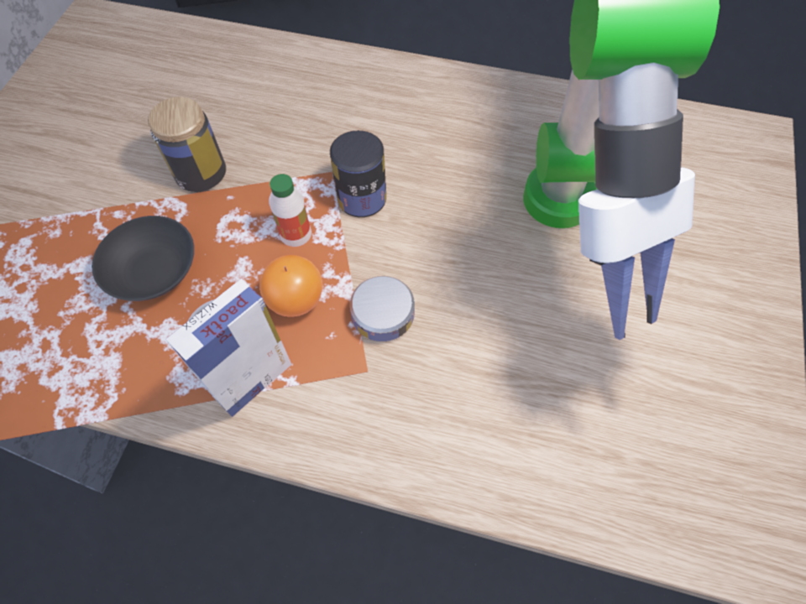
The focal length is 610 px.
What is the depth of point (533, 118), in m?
0.994
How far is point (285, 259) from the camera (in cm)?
78.3
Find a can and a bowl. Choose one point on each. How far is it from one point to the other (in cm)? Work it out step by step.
Can: at (358, 173), depth ≈ 81.1 cm
Bowl: at (143, 258), depth ≈ 86.6 cm
Gap across the image ≈ 32.9 cm
Depth gap = 86.6 - 81.1 = 5.5 cm
Straight-line distance = √(gap across the image² + depth gap²) = √(32.9² + 5.5²) = 33.4 cm
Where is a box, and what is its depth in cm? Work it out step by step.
Pixel: (232, 347)
Edge pixels: (198, 378), (271, 318)
Apparent size = √((271 - 198)² + (378 - 318)²) = 94 px
Real size ≈ 9.8 cm
Depth = focal length × real size / apparent size = 610 × 9.8 / 94 = 63.6 cm
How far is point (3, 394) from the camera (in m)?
0.775
